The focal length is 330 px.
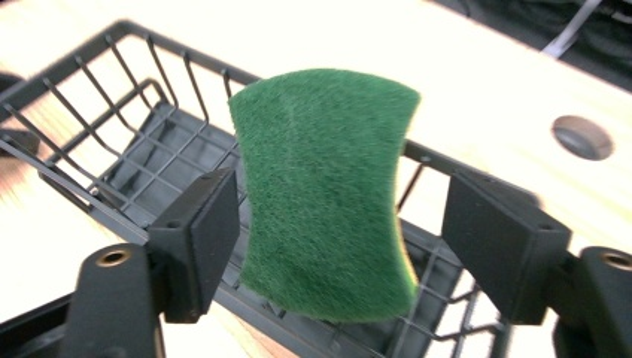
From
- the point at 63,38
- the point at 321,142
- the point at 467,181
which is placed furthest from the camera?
the point at 63,38

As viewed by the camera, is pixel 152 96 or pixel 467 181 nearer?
pixel 467 181

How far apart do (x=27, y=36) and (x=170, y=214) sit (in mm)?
404

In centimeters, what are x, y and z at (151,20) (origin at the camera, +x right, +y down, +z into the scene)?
(-17.9, -17.3, 35.0)

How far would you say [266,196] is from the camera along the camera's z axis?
132 millimetres

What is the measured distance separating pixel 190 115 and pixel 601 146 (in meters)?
0.347

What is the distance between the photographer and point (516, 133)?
0.911 ft

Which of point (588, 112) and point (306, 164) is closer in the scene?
point (306, 164)

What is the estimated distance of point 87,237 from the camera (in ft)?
0.730

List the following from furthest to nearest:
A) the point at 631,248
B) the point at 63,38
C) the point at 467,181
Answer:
the point at 63,38, the point at 631,248, the point at 467,181

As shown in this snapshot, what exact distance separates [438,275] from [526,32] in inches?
64.38

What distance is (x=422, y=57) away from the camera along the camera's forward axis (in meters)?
0.328

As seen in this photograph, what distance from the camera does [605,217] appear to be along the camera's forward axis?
9.34 inches

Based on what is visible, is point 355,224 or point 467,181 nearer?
point 467,181

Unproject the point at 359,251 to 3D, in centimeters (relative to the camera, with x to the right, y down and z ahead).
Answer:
(1.7, 2.8, 12.5)

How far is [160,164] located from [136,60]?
0.162m

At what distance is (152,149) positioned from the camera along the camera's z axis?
0.727 feet

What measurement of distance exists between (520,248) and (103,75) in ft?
1.180

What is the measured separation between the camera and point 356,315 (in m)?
0.130

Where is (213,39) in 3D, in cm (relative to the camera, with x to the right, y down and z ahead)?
(-10.6, -14.5, 33.6)

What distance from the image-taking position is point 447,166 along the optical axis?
135 millimetres

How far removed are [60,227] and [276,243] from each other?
188 mm

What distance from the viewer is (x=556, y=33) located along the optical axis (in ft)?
4.569
